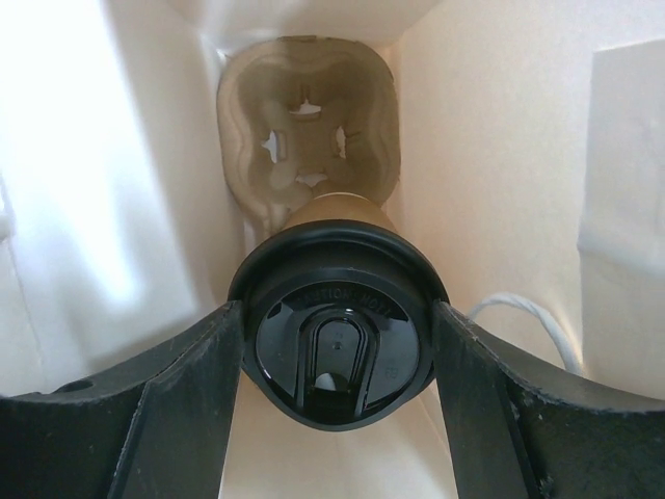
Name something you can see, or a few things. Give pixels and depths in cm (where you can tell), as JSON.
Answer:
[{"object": "pulp cup carrier", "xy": [307, 125]}, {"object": "takeout coffee", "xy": [338, 343], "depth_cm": 14.8}]

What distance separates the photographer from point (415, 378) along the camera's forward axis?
0.491ft

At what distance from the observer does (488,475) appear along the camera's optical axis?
88 mm

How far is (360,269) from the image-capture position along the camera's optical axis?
134 mm

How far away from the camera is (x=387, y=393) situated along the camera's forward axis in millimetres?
153

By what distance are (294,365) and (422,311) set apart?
0.169 feet

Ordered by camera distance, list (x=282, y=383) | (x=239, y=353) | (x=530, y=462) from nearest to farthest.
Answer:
(x=530, y=462)
(x=239, y=353)
(x=282, y=383)

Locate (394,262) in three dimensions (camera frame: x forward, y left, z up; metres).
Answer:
(0.144, -0.019, -0.002)

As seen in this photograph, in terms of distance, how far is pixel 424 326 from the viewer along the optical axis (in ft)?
0.46

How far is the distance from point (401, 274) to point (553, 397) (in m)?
0.08

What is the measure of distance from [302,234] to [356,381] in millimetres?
58

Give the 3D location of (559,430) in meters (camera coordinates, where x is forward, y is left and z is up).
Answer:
(0.061, -0.033, -0.026)

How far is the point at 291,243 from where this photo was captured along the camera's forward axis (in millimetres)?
144

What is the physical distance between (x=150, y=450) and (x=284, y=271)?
0.07 m

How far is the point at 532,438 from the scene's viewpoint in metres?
0.07

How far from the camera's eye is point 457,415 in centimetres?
11.2

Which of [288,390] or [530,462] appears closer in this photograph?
[530,462]
